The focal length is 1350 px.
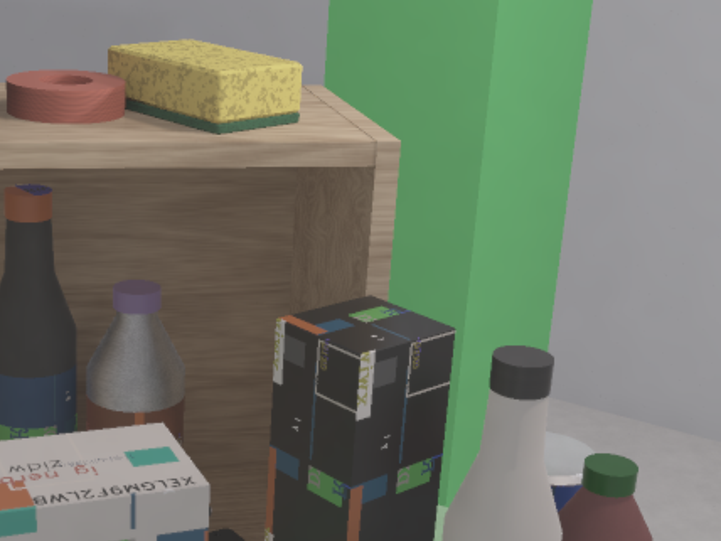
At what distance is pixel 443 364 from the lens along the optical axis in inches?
29.82

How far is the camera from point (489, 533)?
667 mm

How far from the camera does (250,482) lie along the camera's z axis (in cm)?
98.9

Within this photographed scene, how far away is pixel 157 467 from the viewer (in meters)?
0.538

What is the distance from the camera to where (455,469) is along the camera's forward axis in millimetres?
1940

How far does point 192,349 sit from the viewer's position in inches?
38.13

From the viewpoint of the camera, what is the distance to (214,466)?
100.2 cm

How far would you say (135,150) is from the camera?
28.96 inches

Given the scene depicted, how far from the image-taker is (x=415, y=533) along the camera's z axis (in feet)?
2.563
